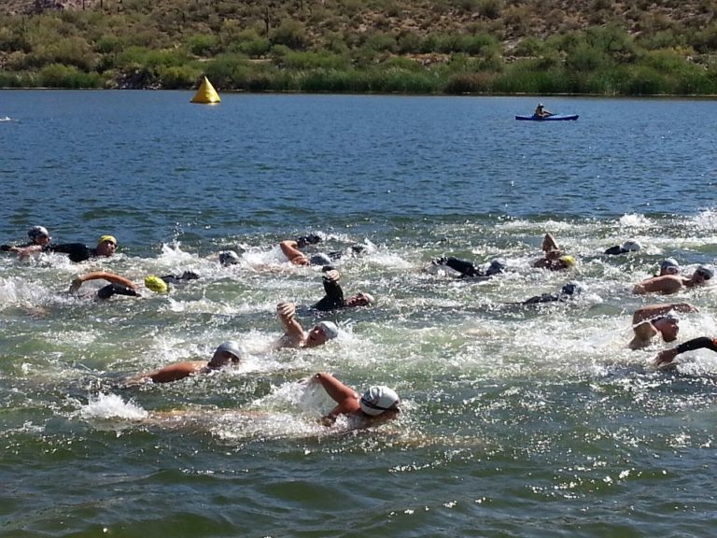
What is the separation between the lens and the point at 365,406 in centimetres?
1188

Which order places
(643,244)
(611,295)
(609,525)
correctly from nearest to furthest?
1. (609,525)
2. (611,295)
3. (643,244)

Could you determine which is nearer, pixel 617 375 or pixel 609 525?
pixel 609 525

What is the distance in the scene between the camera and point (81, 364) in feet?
47.4

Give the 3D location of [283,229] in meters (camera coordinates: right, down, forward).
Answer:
(-1.91, -1.01, 26.53)

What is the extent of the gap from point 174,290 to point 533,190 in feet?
55.7

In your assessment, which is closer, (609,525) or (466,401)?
(609,525)

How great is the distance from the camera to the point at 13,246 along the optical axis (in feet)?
75.6

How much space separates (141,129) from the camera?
54.7m

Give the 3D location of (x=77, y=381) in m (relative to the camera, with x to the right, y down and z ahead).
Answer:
(-3.67, 1.47, 13.62)

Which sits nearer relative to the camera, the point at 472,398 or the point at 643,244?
the point at 472,398

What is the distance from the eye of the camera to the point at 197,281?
19922 millimetres

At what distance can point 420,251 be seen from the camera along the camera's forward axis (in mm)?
23344

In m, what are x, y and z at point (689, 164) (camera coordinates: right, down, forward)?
(12.46, -3.92, 39.38)

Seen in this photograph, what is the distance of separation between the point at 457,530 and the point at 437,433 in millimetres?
2401

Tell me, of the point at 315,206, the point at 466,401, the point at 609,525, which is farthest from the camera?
the point at 315,206

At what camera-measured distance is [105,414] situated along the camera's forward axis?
12.4m

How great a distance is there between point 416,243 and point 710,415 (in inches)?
496

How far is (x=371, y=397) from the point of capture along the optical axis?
11805mm

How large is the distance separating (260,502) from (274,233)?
52.5 feet

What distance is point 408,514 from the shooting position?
989 centimetres

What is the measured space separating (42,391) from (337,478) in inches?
181

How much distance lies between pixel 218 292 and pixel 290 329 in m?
4.45
